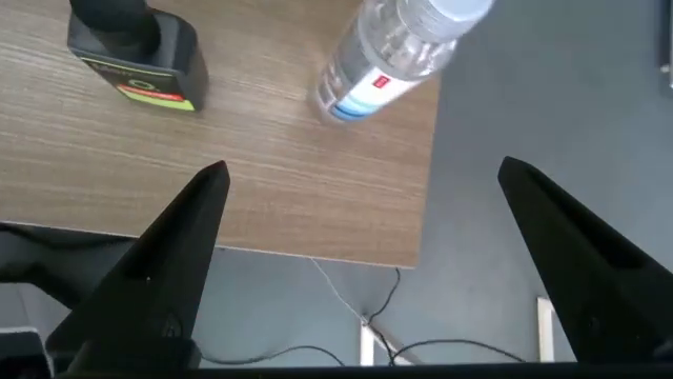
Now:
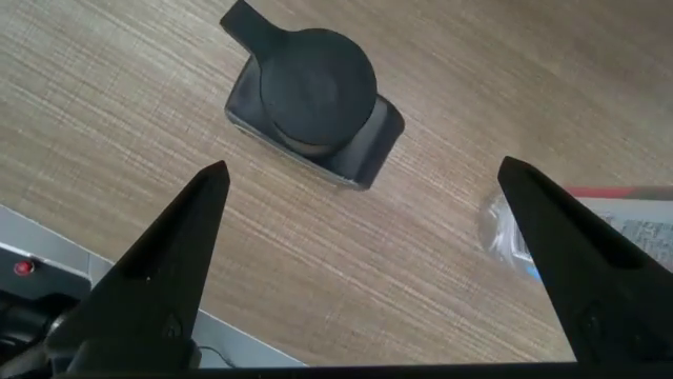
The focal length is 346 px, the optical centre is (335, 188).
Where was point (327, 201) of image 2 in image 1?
[195, 124]
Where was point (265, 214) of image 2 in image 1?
[151, 148]
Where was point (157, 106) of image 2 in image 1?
[28, 93]
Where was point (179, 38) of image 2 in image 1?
[24, 34]
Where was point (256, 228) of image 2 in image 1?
[148, 161]
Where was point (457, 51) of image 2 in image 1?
out of view
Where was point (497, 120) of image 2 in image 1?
[297, 31]
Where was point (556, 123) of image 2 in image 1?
[339, 23]
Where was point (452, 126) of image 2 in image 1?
[267, 45]
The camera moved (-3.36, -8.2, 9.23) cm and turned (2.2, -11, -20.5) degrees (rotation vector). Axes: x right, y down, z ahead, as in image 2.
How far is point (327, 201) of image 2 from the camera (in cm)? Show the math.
In image 1: (195, 124)
Lens distortion: small
Without the rotation = (195, 124) rotated by (-2.2, 11, 20.5) degrees = (294, 109)
Parallax in y = 109 − 201 = -92 px
Pixels from centre = 109 − 188 = -79 px
Depth = (focal length × move down − pixels from centre × move ahead) / parallax = (346 × (-8.2) − (-79) × 9.23) / (-92) = (-2837.2 − (-729.17)) / (-92) = -2108.03 / (-92) = 22.9 cm
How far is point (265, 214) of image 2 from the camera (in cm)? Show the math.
In image 1: (151, 148)
Lens distortion: small
Without the rotation = (151, 148) rotated by (-2.2, 11, 20.5) degrees = (249, 118)
Parallax in y = 118 − 214 = -96 px
Pixels from centre = 118 − 188 = -70 px
Depth = (focal length × move down − pixels from centre × move ahead) / parallax = (346 × (-8.2) − (-70) × 9.23) / (-96) = (-2837.2 − (-646.1)) / (-96) = -2191.1 / (-96) = 22.8 cm
